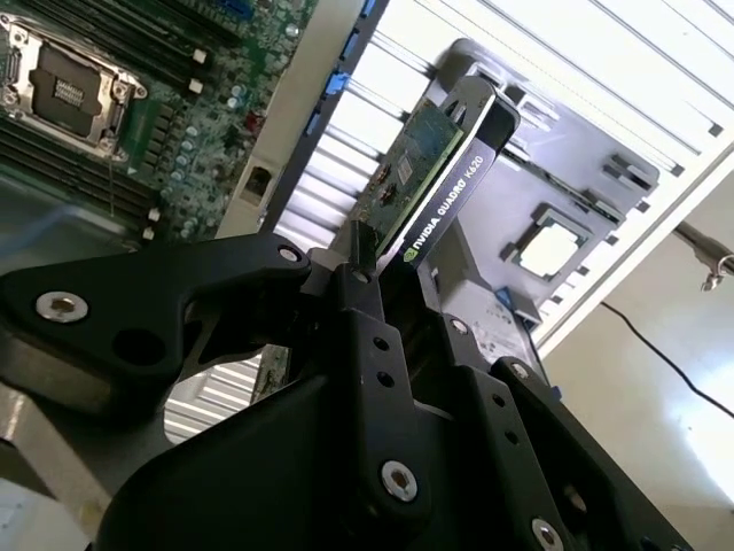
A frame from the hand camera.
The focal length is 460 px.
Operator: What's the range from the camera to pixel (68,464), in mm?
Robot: About 60 millimeters.
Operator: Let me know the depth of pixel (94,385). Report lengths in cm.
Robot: About 6.1 centimeters.
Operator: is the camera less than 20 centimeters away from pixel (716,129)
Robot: No.
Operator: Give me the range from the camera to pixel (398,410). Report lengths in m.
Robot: About 0.075 meters.
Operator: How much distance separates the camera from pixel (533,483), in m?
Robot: About 0.073 meters.
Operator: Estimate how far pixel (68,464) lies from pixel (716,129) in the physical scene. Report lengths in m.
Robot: About 0.487 meters.
